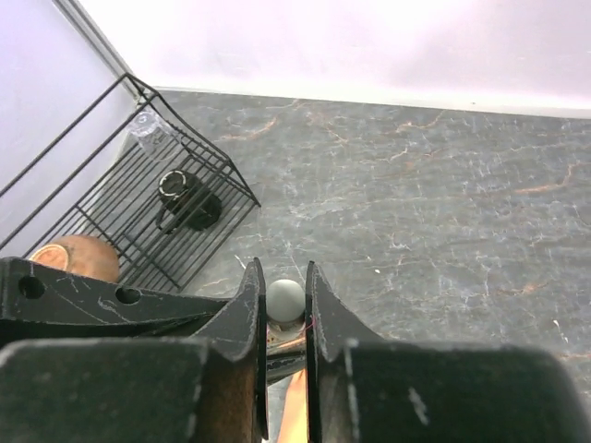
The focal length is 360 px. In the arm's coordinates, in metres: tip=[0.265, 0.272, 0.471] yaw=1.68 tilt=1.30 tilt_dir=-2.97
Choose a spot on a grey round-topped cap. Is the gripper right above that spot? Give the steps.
Grey round-topped cap: at (284, 299)
Where the gripper would land: (354, 356)
Offset right in the image ≈ 0.002 m
Offset up in the image ≈ -0.013 m (measured in the arm's xy plane; from this camera angle, the point appears above the landing spot)
Image right, in the arm's axes = (cos(yaw), sin(yaw)) = (cos(1.68), sin(1.68)) = (-0.109, 0.994)
Image up, in the arm's axes = (-sin(yaw), cos(yaw)) = (-0.994, -0.109)
Move = offset right × image right + offset up × image up = 0.002 × (-0.109, 0.994) + (-0.013) × (-0.994, -0.109) = (0.013, 0.003) m
New position = tip + move = (0.265, 0.272) + (0.013, 0.003) = (0.278, 0.275) m
Distance to move = √(0.013² + 0.003²) = 0.013 m
Lined up (within 0.02 m)? 0.013 < 0.02, so yes
